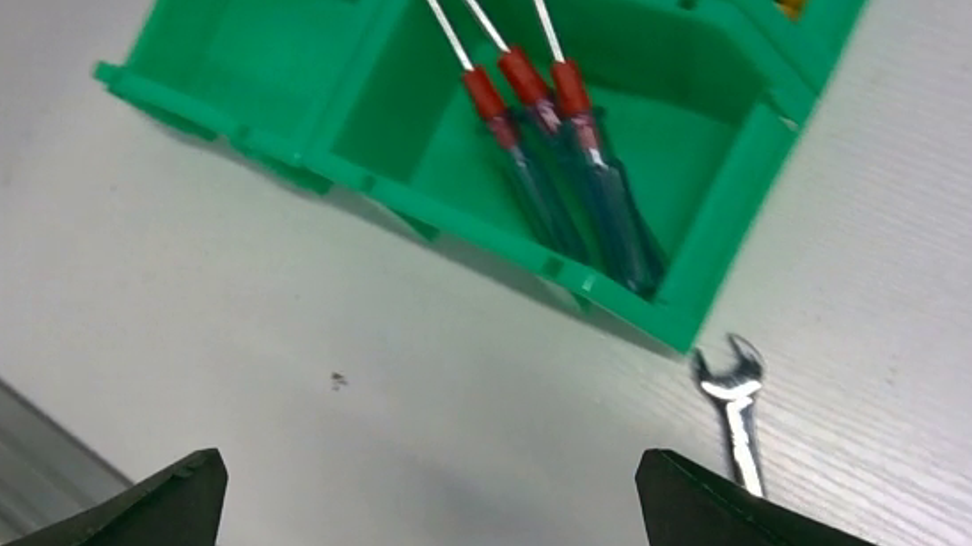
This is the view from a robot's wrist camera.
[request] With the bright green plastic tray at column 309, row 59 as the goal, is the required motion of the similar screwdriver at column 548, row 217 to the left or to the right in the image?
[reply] left
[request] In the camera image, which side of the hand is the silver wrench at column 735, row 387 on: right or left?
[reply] right
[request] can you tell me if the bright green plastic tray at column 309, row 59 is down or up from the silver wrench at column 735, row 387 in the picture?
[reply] up
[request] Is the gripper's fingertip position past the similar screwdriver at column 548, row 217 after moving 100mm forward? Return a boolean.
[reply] False
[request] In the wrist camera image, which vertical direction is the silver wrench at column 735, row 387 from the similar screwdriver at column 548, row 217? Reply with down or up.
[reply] down
